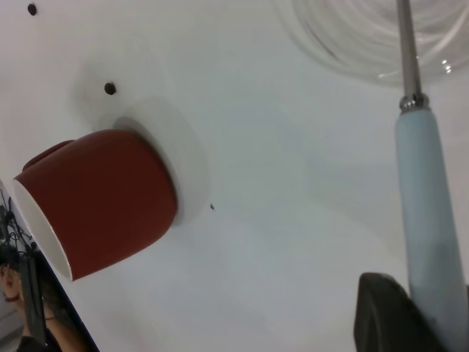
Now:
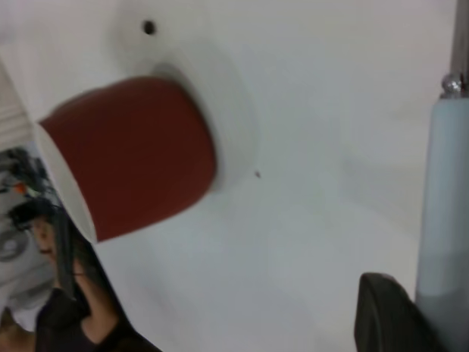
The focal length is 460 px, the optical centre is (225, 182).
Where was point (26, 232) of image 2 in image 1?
out of view
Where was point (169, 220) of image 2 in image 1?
[138, 255]
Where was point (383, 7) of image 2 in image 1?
[289, 78]
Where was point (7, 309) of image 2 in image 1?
out of view
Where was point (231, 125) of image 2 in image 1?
[186, 168]
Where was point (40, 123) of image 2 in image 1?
[17, 178]
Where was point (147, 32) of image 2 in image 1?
[109, 92]
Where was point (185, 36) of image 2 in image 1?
[141, 95]
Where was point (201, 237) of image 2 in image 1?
[169, 268]
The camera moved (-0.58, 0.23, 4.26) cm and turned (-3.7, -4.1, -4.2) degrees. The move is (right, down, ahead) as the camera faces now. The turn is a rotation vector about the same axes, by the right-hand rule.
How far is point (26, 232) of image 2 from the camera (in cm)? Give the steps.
In image 1: out of view, so can't triangulate
Depth ≈ 295.6 cm
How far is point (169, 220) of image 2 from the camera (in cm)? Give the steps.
In image 1: (138, 255)
Lens distortion: small
With the camera's turn undone = (138, 255) rotated by (3.7, 4.1, 4.2) degrees = (168, 219)
Shift in x = 168 − 169 = -1 px, too small to triangulate
Depth ≈ 43.5 cm
